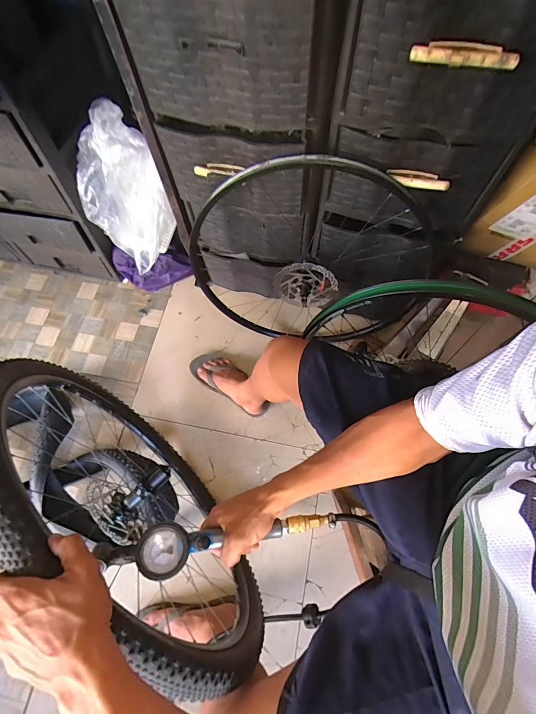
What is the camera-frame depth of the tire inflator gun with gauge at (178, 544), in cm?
47.5
